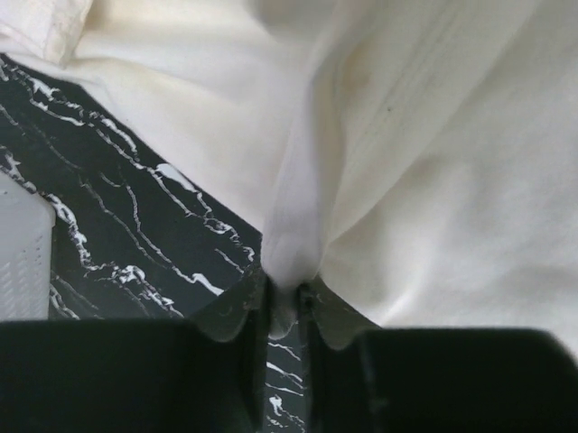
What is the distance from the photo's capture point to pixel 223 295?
0.099 meters

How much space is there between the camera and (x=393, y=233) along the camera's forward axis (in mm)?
152

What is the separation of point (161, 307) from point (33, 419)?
25.0 cm

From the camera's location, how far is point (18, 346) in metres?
0.033

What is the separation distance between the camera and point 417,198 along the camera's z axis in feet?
0.465

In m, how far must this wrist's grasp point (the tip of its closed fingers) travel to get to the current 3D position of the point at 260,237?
0.042

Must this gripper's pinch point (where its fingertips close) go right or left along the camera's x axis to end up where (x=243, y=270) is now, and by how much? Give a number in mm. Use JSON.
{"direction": "left", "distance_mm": 25}

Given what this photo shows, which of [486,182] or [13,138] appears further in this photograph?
[13,138]

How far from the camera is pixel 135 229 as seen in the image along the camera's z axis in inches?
9.15

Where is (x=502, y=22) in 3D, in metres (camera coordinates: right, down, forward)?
(0.064, -0.059, 0.104)

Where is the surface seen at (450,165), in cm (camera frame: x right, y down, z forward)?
(6.0, -2.0, 13.1)

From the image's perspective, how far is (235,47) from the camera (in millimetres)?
140

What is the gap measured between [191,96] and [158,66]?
19mm

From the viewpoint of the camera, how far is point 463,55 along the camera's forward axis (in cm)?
11.1

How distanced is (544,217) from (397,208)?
5.2 centimetres

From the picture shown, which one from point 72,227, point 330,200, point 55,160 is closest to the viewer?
point 330,200

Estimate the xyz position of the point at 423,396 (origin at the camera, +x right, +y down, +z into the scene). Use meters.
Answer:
(0.011, 0.015, 0.030)

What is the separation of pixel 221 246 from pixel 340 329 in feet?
0.456

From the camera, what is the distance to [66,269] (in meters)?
0.300

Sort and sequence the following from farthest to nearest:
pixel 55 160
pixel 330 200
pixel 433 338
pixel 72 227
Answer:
pixel 72 227
pixel 55 160
pixel 330 200
pixel 433 338

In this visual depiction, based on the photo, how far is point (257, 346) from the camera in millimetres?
84

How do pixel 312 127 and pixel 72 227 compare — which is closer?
pixel 312 127

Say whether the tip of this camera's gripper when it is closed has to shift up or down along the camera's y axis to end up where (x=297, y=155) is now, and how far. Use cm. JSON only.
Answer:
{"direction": "up", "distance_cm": 4.3}

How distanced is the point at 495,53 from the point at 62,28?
167mm

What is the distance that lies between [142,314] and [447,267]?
23.2cm

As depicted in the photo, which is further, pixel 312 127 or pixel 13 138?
pixel 13 138

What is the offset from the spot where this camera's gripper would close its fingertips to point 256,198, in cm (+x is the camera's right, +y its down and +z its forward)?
(-1.5, -3.0, 2.5)
